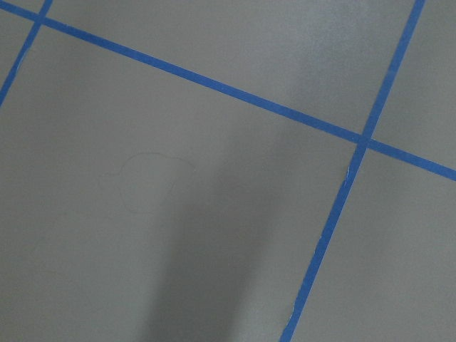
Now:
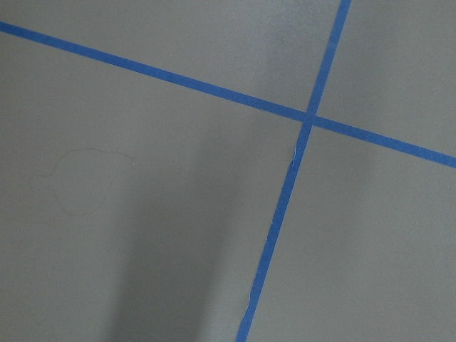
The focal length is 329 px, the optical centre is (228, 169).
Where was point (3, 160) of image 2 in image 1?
[76, 157]
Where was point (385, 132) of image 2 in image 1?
[439, 160]
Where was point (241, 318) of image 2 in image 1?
[283, 326]
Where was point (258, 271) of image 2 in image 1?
[304, 283]
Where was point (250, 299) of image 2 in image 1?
[293, 309]
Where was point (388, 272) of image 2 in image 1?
[433, 298]
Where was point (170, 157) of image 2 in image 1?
[228, 167]
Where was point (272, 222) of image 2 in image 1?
[321, 237]
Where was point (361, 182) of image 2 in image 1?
[411, 207]
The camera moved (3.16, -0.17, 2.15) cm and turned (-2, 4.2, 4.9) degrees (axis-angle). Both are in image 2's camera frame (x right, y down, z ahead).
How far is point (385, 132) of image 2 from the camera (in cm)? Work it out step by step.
Match in image 1: (439, 160)
Lens distortion: small
With the camera's turn undone = (439, 160) rotated by (2, -4.2, -4.9) degrees = (405, 133)
Shift in x = 405 − 385 = 20 px
Pixels from centre = 405 − 228 = 177 px
Depth = (focal length × move right − pixels from centre × move ahead) / shift = (329 × 3.16 − 177 × 2.15) / 20 = (1039.64 − 380.55) / 20 = 659.09 / 20 = 33.0 cm
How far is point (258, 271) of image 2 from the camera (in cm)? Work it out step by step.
Match in image 1: (304, 283)
Lens distortion: small
With the camera's turn undone = (304, 283) rotated by (2, -4.2, -4.9) degrees = (287, 263)
Shift in x = 287 − 258 = 29 px
Pixels from centre = 287 − 228 = 59 px
Depth = (focal length × move right − pixels from centre × move ahead) / shift = (329 × 3.16 − 59 × 2.15) / 29 = (1039.64 − 126.85) / 29 = 912.79 / 29 = 31.5 cm
